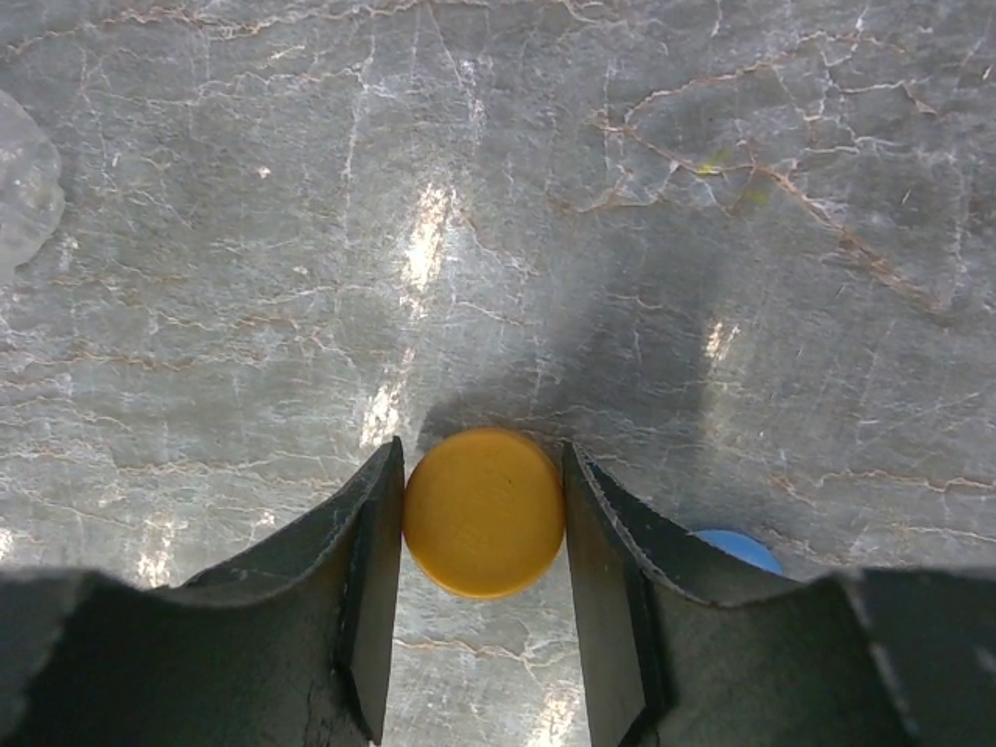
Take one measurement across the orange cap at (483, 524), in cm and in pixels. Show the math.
Physical span ≈ 3.8 cm
Opposite edges: (478, 428), (487, 598)
Apparent span = √((487 - 478)² + (598 - 428)²) = 170 px
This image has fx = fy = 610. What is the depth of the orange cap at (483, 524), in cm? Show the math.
Distance from the camera = focal length × physical span / apparent span = 610 × 3.8 / 170 = 13.6 cm
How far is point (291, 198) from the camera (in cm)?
15.4
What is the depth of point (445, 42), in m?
0.14
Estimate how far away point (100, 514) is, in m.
0.19
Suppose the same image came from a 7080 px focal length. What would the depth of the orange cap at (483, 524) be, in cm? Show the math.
Distance from the camera = focal length × physical span / apparent span = 7080 × 3.8 / 170 = 158.3 cm
